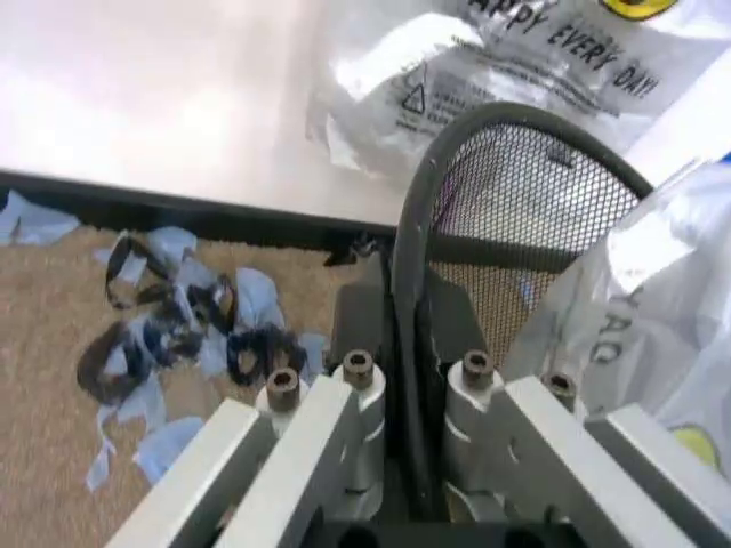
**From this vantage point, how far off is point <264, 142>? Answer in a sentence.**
The distance from the camera to point <264, 142> is 0.362 m.

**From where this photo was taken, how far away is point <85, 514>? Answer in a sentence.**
The range from the camera to point <85, 514> is 0.308 m.

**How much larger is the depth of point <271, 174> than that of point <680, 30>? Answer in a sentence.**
The range offset of point <271, 174> beyond point <680, 30> is 0.120 m.

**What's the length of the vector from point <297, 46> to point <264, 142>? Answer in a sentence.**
A string stretched from point <297, 46> to point <264, 142> would measure 0.087 m.

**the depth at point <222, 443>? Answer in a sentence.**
The camera sees point <222, 443> at a depth of 0.071 m.

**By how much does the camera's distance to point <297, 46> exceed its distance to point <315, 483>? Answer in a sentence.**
The range offset of point <297, 46> beyond point <315, 483> is 0.233 m.

